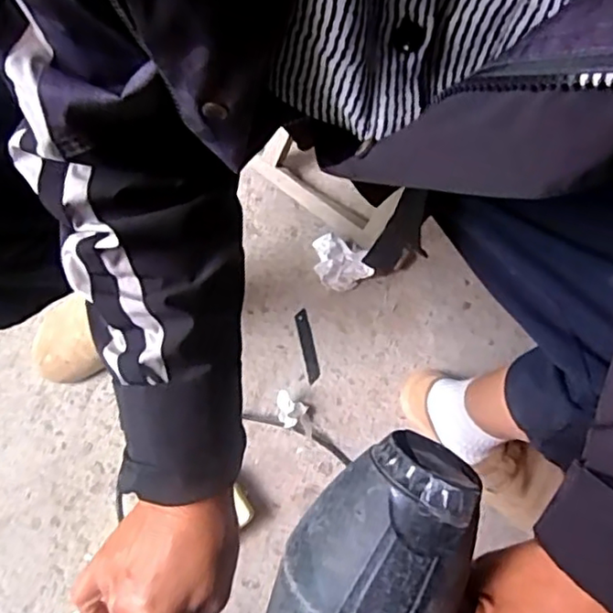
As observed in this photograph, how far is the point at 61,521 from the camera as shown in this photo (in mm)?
761

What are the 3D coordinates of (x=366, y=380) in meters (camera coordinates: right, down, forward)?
(0.078, 0.096, 0.798)

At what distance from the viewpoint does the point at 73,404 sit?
0.794 meters

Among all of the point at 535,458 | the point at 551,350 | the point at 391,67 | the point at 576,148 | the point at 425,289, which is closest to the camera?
the point at 576,148

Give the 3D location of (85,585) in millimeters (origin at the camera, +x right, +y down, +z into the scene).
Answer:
(-141, 178, 393)

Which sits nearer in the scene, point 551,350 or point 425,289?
point 551,350

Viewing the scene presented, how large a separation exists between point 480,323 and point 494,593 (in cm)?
52.7

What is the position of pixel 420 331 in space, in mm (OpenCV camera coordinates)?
(150, 33, 810)

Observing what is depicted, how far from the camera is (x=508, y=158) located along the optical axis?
197 millimetres

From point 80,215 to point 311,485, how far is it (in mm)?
528

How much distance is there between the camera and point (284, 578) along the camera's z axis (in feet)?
1.006

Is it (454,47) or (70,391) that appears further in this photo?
(70,391)

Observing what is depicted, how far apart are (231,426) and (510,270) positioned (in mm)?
232

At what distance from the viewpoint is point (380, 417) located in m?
0.782

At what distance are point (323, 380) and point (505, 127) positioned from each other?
0.622 m

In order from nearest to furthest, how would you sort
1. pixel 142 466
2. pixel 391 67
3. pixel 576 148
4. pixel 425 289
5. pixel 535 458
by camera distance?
pixel 576 148
pixel 391 67
pixel 142 466
pixel 535 458
pixel 425 289

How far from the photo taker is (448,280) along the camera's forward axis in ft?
2.710

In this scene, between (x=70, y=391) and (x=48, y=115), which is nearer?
(x=48, y=115)

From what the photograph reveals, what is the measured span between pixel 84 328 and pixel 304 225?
31.6 cm

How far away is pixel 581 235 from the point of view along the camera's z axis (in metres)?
0.414

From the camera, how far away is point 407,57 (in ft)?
0.876

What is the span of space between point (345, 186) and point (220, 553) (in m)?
0.568

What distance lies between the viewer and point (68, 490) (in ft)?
2.530
